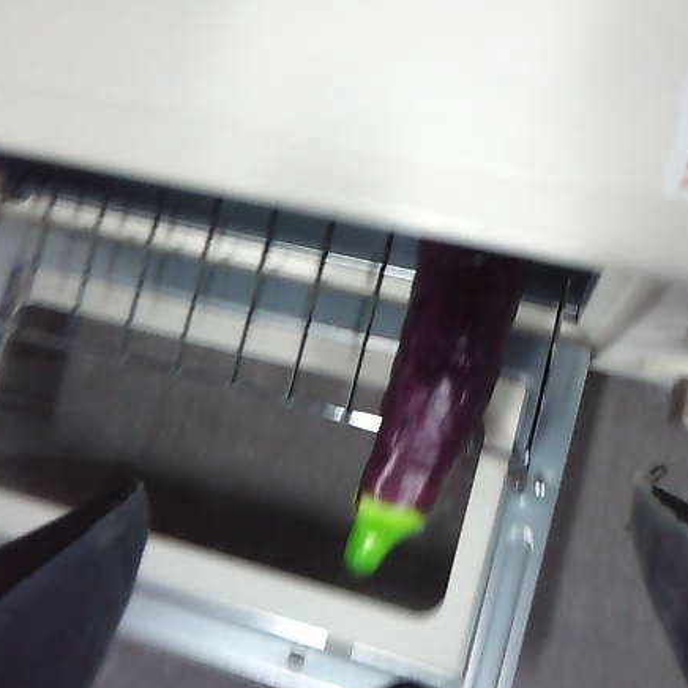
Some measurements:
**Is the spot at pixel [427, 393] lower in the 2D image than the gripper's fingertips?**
No.

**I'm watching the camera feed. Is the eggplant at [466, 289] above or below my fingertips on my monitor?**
The eggplant at [466, 289] appears above the fingertips in the photo.

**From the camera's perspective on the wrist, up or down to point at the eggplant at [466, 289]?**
That's a move up.

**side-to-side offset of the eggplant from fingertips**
22 mm to the right.

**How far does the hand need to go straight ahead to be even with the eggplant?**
99 mm ahead.

